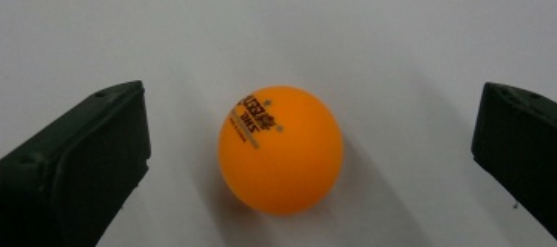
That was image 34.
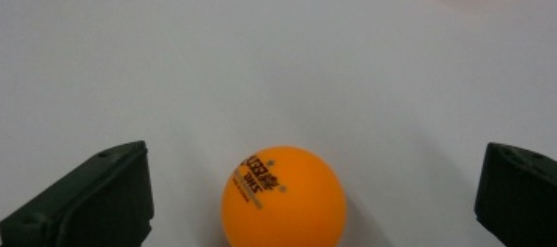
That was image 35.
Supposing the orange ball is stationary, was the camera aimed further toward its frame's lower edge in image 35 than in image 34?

no

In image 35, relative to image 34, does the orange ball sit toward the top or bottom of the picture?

bottom

